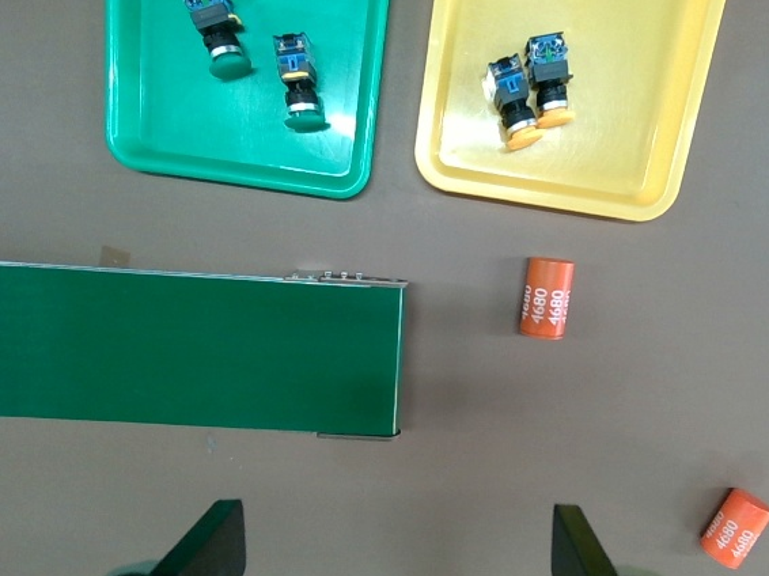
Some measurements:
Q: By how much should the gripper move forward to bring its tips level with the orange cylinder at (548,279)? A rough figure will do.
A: 38 cm.
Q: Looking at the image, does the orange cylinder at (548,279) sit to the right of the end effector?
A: Yes.
